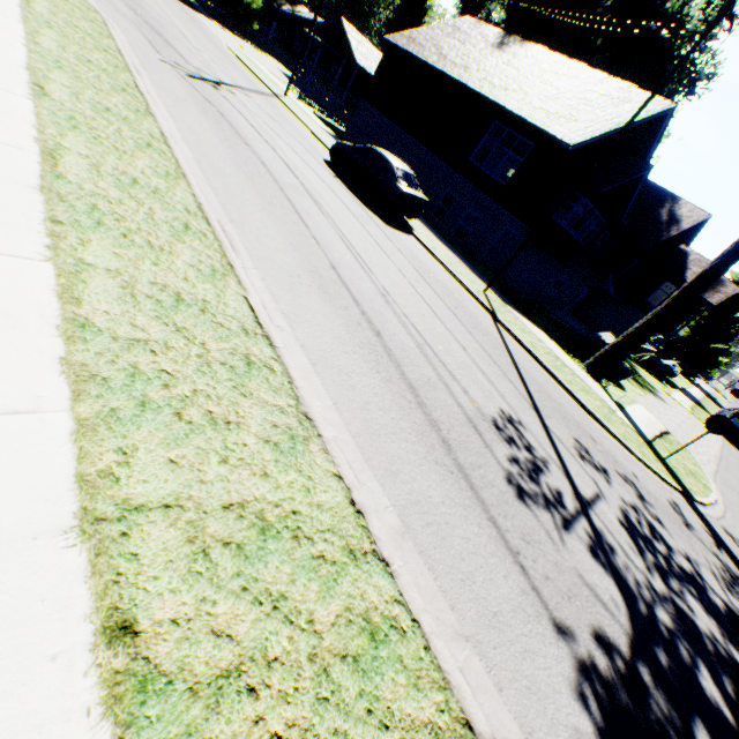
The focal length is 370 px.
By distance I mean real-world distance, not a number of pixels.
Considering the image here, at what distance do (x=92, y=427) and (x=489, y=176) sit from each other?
69.0 feet

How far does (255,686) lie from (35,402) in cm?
229

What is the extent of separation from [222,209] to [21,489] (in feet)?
18.7

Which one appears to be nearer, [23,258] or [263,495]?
[263,495]

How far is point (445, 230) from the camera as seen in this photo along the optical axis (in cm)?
2080

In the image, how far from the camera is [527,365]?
10.1 m

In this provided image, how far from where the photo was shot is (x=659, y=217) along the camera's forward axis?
28.0 meters

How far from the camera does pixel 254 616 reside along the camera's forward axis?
2.31 metres

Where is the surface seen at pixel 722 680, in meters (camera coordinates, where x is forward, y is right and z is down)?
(4.66, 4.45, 3.93)

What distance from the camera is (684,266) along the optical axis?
29.6m

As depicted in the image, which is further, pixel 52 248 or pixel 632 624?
pixel 632 624

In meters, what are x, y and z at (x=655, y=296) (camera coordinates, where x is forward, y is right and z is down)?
(34.12, 26.39, -6.77)

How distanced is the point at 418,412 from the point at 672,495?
25.6ft

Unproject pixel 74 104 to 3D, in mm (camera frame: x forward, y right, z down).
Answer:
(6051, -4831, -4340)

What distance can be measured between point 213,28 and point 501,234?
29.8 meters

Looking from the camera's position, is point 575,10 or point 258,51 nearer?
point 575,10

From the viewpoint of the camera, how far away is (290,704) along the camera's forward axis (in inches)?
82.6

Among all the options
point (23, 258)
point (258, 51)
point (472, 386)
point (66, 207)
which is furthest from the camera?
point (258, 51)

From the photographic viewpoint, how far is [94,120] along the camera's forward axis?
602cm

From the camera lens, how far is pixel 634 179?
19453 mm

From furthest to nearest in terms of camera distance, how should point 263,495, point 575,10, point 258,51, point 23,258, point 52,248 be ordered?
1. point 258,51
2. point 575,10
3. point 52,248
4. point 23,258
5. point 263,495

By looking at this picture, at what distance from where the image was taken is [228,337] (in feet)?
13.2

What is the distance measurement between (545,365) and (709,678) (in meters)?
7.39
